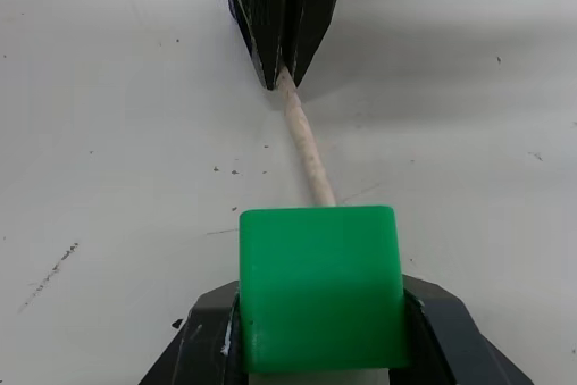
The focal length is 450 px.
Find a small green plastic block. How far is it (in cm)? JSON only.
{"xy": [322, 286], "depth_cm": 7.8}
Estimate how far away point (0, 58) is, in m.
0.13
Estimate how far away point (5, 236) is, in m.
0.11
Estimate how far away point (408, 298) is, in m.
0.08
